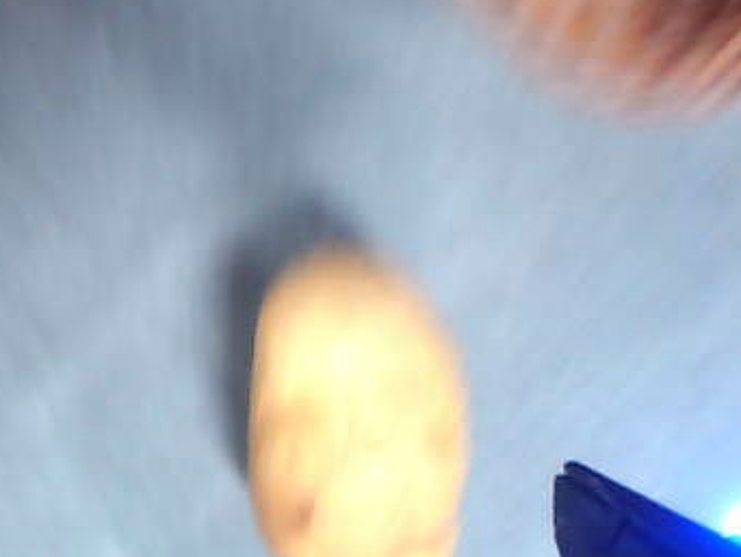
fingers to the potato how far
Give it in cm.
10.9cm

